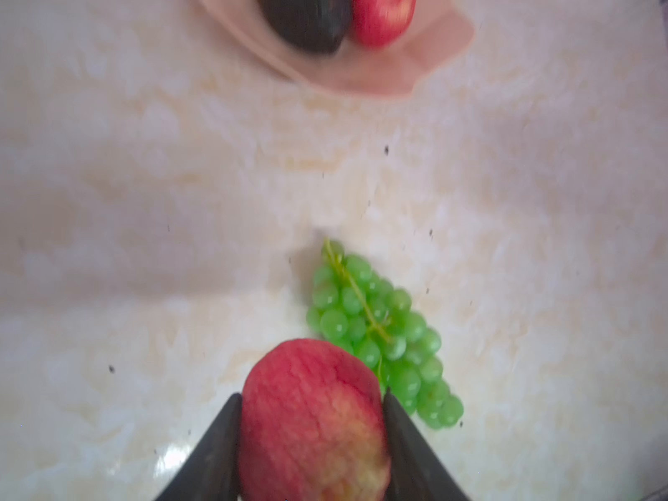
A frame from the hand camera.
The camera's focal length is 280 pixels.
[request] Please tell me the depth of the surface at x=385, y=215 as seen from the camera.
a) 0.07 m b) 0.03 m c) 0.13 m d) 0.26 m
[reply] d
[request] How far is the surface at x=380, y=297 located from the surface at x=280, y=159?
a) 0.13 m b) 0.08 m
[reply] a
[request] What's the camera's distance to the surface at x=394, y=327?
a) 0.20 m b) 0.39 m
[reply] a
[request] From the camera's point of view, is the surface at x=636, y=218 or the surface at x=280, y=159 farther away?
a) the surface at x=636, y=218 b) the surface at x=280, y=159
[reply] a
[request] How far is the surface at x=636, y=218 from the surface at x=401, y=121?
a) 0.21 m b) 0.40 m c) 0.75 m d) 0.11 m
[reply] b
